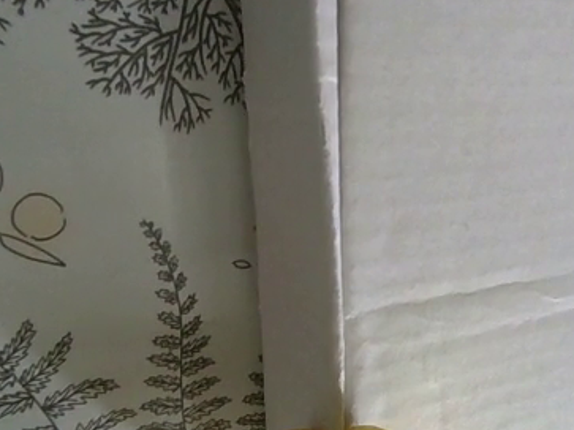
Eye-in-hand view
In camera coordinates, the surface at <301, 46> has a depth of 9.7 centimetres.
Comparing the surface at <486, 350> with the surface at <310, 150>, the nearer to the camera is the surface at <310, 150>.
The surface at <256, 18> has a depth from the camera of 10.0 centimetres.
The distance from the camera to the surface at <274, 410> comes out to 11.0 centimetres.
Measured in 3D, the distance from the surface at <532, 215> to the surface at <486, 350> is 2.8 centimetres.
